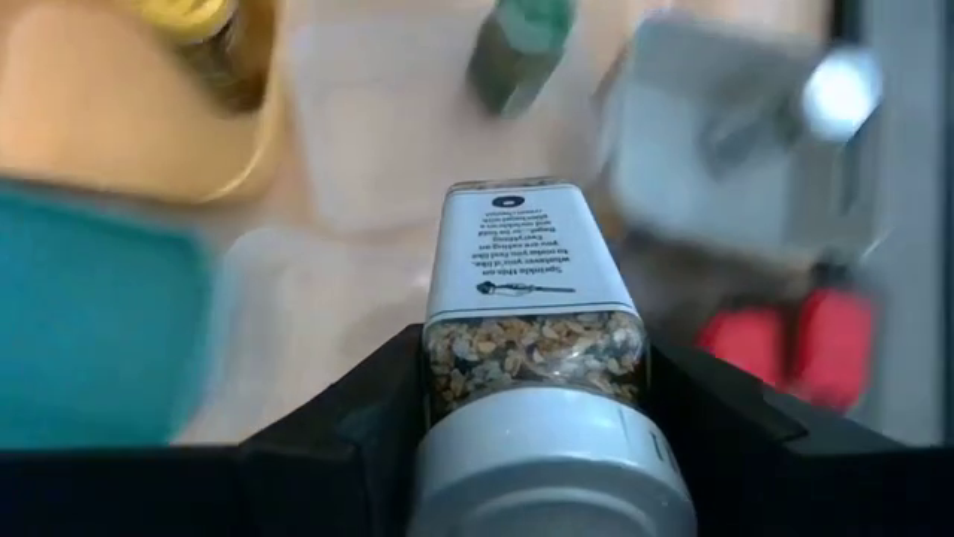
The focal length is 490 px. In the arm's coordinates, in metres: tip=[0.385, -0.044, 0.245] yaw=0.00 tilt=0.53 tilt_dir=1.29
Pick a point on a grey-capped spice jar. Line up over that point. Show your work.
Grey-capped spice jar: at (532, 305)
Spot straight below the gripper: (521, 351)
Error right in the image ≈ -0.002 m
Error up in the image ≈ 0.009 m
Image right, in the arm's axes = (cos(yaw), sin(yaw)) = (cos(0.00), sin(0.00)) = (1.000, 0.000)
Image up, in the arm's axes = (-sin(yaw), cos(yaw)) = (0.000, 1.000)
Move = error right * image right + error up * image up = -0.002 * (1.000, 0.000) + 0.009 * (0.000, 1.000) = (-0.002, 0.009) m
Target = tip + move = (0.385, -0.044) + (-0.002, 0.009) = (0.383, -0.035) m
Distance to move = sqrt((-0.002)^2 + 0.009^2) = 0.009 m
Lined up before the move (within 0.02 m)? 0.009 < 0.02, so yes
